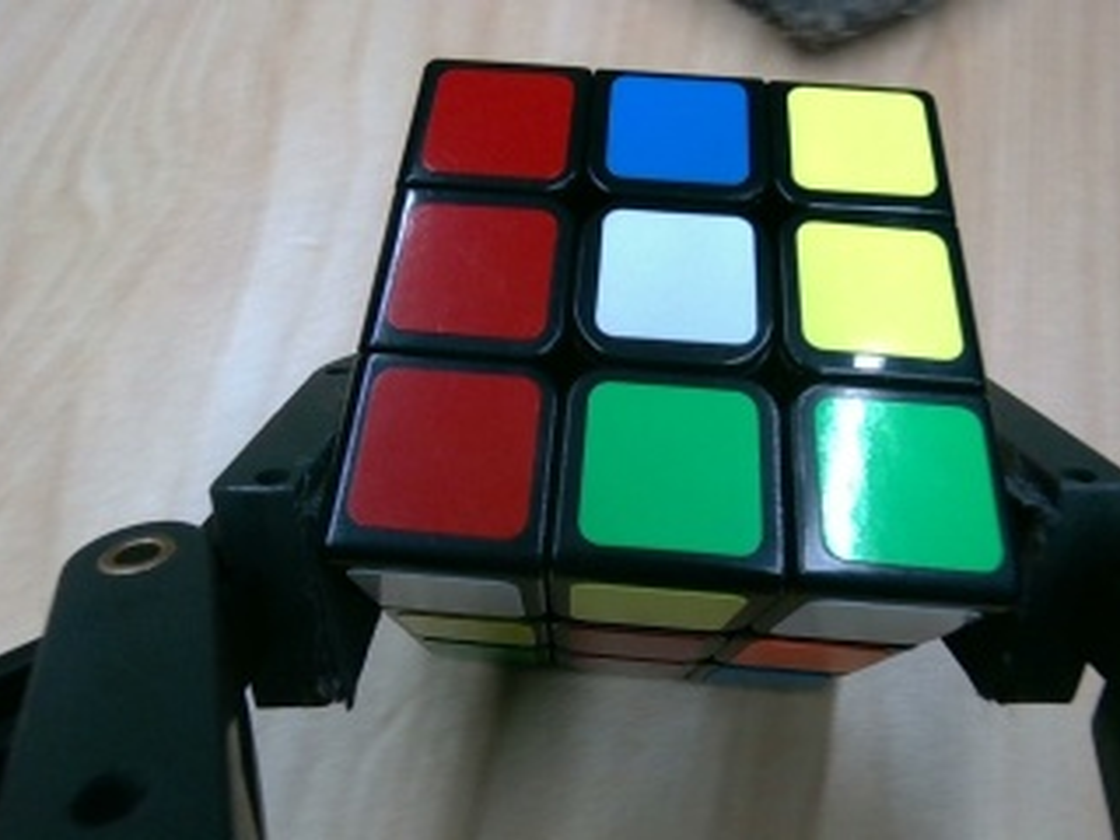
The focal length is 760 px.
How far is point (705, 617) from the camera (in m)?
0.071
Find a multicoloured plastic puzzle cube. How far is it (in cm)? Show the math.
Pixel: (670, 484)
Endpoints: (362, 357), (984, 395)
Apparent size = √((984 − 362)² + (395 − 357)²) = 623 px
True size ≈ 5.7 cm
Depth = focal length × true size ÷ apparent size = 760 × 5.7 ÷ 623 = 7.0 cm
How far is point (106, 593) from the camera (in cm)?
6.2
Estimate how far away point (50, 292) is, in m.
0.138
